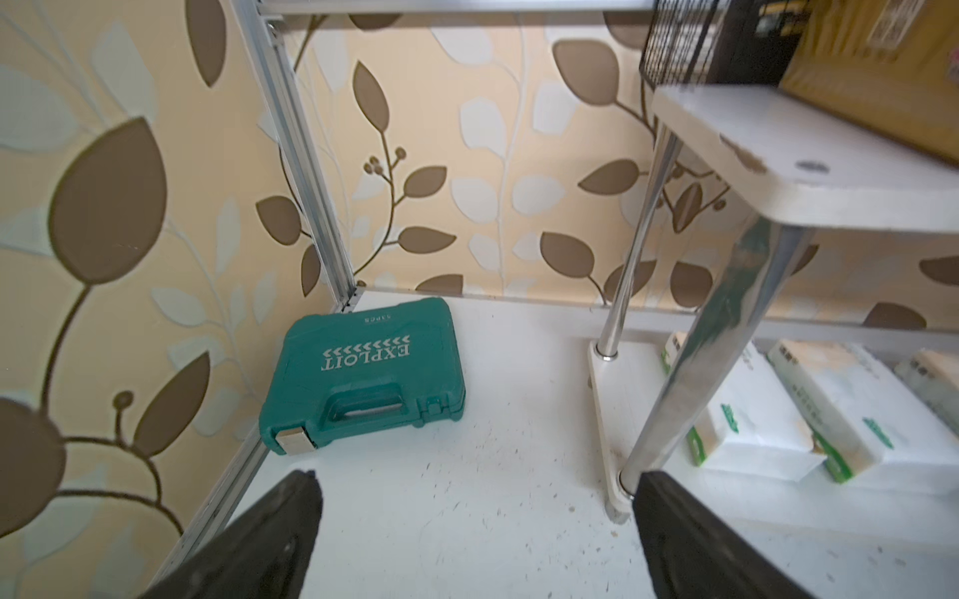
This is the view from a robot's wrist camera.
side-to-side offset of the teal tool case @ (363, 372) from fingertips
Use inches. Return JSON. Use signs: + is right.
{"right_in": -5.8}
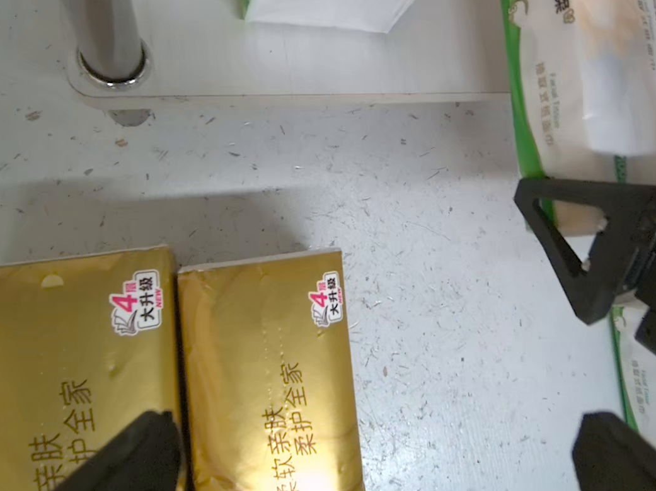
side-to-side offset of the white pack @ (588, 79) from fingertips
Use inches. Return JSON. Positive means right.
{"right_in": 4.1}
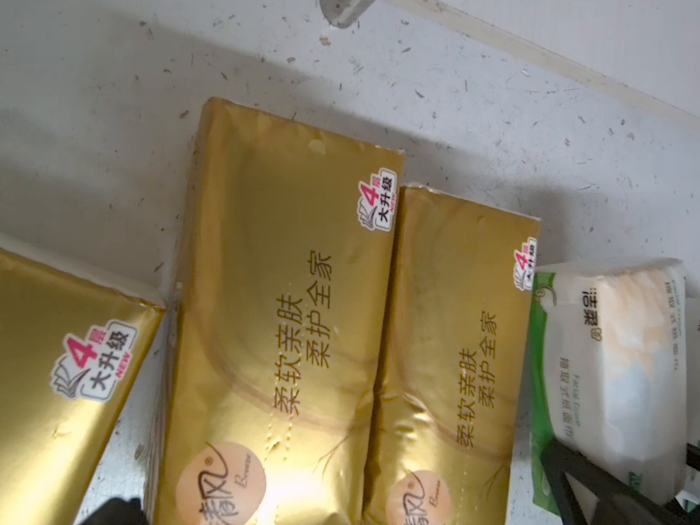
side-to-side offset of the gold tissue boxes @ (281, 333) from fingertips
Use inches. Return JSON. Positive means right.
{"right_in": -1.3}
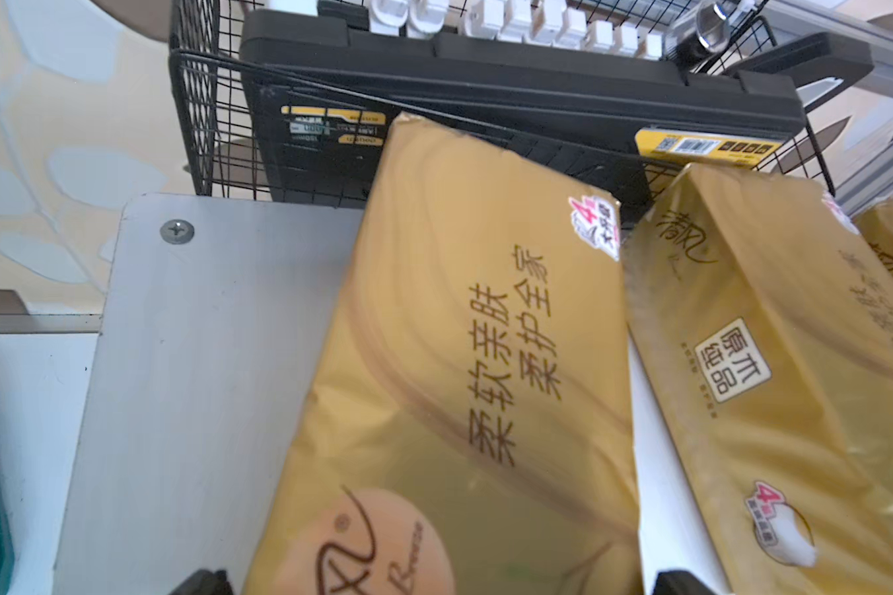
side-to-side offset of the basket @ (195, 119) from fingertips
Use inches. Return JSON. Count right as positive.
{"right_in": -3.8}
